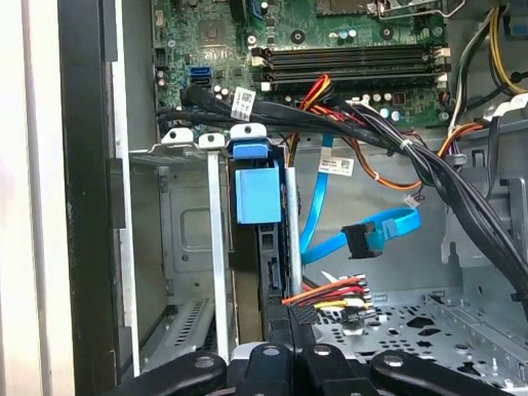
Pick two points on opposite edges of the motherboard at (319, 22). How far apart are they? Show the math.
Real size: about 24.1 cm
Endpoints: (154, 22), (443, 22)
Size in the image = 443 - 154 = 289 px
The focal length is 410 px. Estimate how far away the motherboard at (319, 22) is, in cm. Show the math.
Distance = focal length * real size / size in the image = 410 * 24.1 / 289 = 34.2 cm
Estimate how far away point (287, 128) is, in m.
0.273
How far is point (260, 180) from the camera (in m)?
0.196
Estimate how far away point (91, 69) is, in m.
0.179
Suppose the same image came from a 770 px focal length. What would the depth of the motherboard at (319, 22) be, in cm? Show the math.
Distance = focal length * real size / size in the image = 770 * 24.1 / 289 = 64.2 cm
